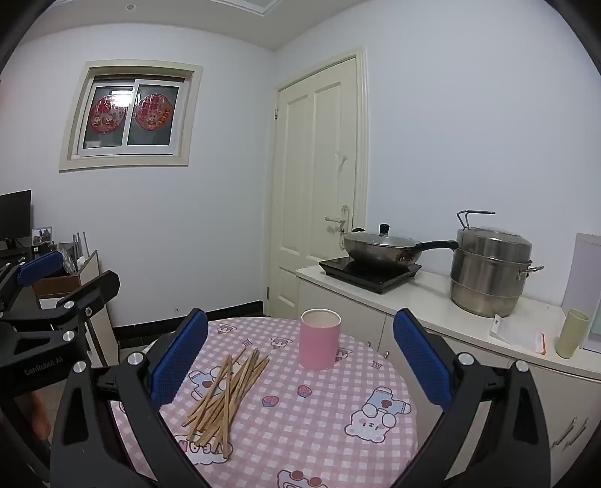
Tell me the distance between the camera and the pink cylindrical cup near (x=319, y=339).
About 41.3 cm
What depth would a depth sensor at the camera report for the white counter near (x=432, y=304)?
About 59.8 cm
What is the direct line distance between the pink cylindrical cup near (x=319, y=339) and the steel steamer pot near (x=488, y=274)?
About 48.7 cm
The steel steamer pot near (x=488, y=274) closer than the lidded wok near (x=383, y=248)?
Yes
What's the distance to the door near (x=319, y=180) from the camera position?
About 144.3 cm
